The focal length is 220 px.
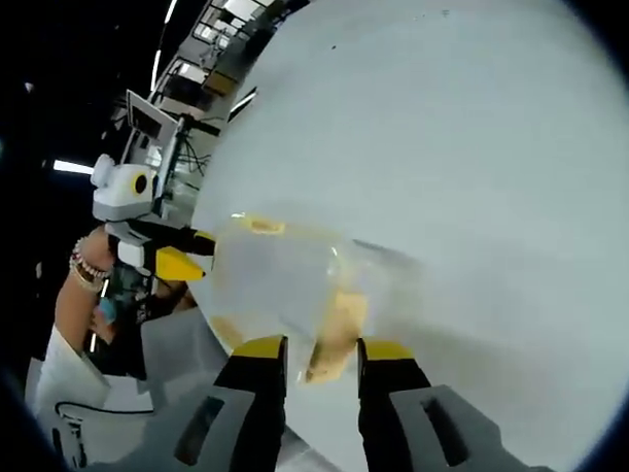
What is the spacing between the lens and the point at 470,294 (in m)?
0.12

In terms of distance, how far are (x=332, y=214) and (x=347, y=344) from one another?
0.13 metres

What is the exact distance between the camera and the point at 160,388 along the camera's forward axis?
27.6 centimetres

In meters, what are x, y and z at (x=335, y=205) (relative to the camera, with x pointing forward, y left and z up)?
(0.215, -0.020, 0.030)

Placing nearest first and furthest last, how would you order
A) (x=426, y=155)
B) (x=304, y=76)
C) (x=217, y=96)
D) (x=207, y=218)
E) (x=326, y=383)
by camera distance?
(x=426, y=155) → (x=326, y=383) → (x=304, y=76) → (x=207, y=218) → (x=217, y=96)

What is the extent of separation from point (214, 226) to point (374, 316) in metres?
0.41

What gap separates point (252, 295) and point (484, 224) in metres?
0.28

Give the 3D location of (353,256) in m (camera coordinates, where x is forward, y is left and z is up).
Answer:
(0.189, -0.034, -0.018)

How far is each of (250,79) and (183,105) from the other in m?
4.64

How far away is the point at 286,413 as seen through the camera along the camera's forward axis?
20.7 cm

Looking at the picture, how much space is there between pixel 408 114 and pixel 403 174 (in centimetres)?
6.6

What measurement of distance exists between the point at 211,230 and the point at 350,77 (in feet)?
1.37

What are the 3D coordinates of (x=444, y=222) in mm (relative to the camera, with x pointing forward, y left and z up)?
(138, -94, 11)

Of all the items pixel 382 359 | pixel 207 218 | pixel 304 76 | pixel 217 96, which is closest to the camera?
pixel 382 359

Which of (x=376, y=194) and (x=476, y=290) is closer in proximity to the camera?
(x=476, y=290)

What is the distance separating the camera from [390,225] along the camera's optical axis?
0.17m

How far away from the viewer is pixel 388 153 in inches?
7.14

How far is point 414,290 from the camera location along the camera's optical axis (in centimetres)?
14.6

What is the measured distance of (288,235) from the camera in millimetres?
258

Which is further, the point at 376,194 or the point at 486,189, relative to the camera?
the point at 376,194

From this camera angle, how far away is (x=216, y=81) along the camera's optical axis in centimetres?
352.9

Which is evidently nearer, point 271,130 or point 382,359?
point 382,359

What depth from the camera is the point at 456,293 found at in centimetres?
12.3
